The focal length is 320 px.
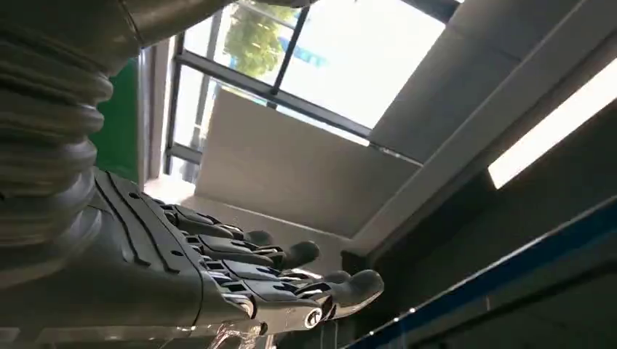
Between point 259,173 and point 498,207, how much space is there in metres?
2.764

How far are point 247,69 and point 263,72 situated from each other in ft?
0.566

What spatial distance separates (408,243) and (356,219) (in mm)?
759

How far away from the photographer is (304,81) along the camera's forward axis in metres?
3.357

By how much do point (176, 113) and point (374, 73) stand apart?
2312mm

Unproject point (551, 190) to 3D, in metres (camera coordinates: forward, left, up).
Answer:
(2.819, -2.187, -0.124)

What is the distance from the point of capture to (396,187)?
3.982 meters

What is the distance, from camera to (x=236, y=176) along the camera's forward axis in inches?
161.63

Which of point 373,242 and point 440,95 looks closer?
point 440,95

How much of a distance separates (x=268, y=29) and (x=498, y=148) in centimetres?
258.6

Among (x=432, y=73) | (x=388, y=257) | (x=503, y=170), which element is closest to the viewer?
(x=503, y=170)

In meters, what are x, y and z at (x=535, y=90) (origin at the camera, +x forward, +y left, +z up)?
(2.845, -2.061, 0.785)

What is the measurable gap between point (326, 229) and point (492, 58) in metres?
2.955

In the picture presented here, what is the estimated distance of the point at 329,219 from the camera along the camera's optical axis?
14.795 ft

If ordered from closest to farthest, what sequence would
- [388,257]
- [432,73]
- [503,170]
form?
[503,170] → [432,73] → [388,257]

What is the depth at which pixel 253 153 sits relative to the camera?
12.597 ft

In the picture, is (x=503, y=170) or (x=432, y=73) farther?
(x=432, y=73)

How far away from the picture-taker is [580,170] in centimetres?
262.5

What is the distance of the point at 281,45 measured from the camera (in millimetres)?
3138

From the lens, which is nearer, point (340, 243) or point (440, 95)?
point (440, 95)

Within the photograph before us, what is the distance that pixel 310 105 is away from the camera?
3497 mm

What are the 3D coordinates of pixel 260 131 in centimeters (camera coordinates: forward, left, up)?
(362.4, 57.0, 52.0)

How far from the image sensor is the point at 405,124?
11.123ft
